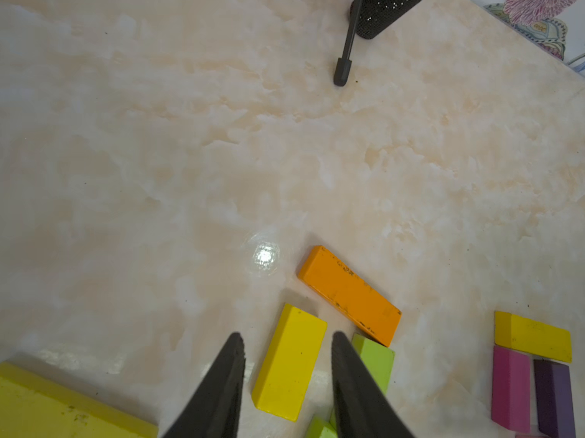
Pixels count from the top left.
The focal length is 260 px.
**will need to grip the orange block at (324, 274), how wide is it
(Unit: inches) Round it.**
around 1 inch

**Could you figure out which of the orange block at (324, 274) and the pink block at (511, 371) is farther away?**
the pink block

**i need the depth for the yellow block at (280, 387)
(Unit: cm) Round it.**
around 16 centimetres

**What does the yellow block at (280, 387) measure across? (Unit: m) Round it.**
around 0.03 metres

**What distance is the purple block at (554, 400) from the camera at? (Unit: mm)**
around 243 millimetres

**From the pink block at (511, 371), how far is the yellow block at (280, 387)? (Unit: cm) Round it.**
around 22 centimetres

